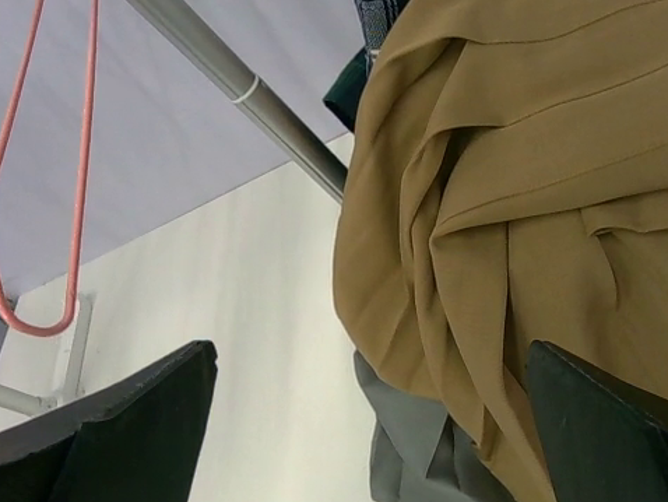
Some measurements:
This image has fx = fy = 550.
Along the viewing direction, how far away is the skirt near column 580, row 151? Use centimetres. around 25.6 centimetres
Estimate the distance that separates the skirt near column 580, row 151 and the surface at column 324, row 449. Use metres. around 0.342 metres
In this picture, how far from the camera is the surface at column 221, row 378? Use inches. around 23.6 inches
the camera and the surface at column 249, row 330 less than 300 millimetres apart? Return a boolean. false
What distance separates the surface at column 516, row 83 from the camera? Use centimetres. around 28.3 centimetres
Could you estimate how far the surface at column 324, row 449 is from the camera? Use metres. around 0.481 metres
